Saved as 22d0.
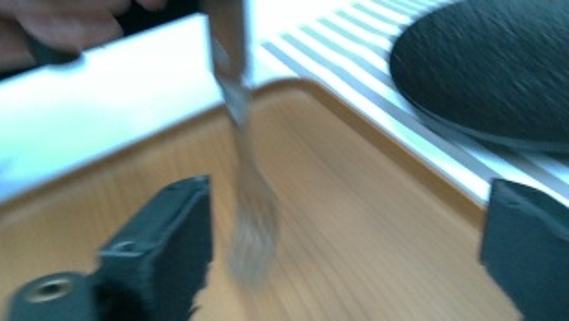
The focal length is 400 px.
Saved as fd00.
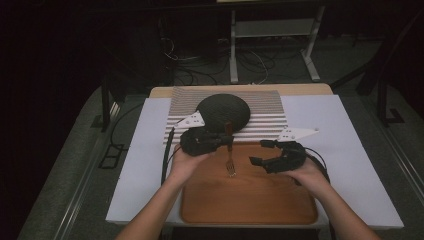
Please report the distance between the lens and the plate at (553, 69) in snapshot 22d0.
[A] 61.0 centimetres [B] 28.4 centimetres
B
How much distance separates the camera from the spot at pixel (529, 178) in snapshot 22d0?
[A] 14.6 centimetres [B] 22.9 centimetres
B
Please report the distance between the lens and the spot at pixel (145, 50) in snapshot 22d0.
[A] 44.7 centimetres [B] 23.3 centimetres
A
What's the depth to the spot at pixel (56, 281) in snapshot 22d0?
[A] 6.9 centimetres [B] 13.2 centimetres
A
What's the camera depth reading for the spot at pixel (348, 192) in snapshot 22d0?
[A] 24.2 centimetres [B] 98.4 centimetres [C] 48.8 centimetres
A
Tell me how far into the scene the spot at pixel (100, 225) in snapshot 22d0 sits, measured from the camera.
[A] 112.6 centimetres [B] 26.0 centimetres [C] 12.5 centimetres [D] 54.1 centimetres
B
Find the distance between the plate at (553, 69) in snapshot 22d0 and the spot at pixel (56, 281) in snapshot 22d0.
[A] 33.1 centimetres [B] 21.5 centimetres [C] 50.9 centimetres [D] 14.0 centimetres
A
